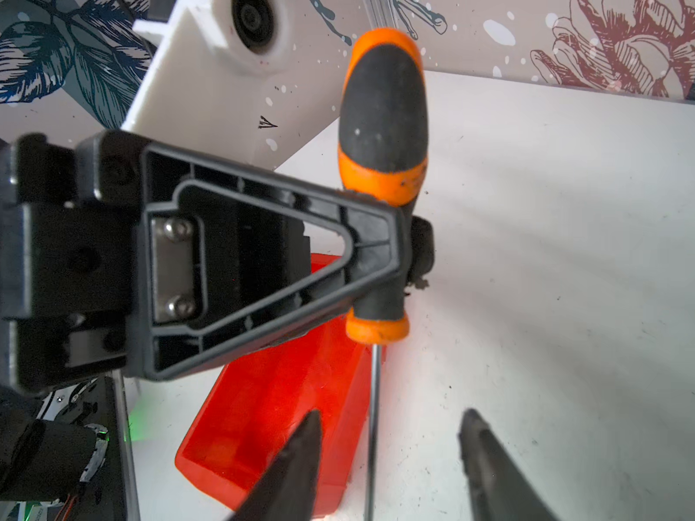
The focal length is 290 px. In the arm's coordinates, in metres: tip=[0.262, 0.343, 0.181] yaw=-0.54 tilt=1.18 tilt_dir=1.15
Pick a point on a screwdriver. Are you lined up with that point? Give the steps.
Screwdriver: at (382, 131)
Spot straight below the gripper: (451, 474)
Offset right in the image: about 0.019 m (as if seen from straight overhead; perspective puts the point's pixel left of the landing spot)
Offset up in the image: about 0.046 m
Image right, in the arm's axes = (cos(yaw), sin(yaw)) = (cos(-0.54), sin(-0.54)) = (0.858, -0.514)
Image up, in the arm's axes = (-sin(yaw), cos(yaw)) = (0.514, 0.858)
Move = offset right * image right + offset up * image up = 0.019 * (0.858, -0.514) + 0.046 * (0.514, 0.858) = (0.040, 0.030) m
Goal = tip + move = (0.262, 0.343) + (0.040, 0.030) = (0.302, 0.373) m
Length of the move = sqrt(0.040^2 + 0.030^2) = 0.050 m
Lined up (within 0.02 m)? 0.050 >= 0.02, so no
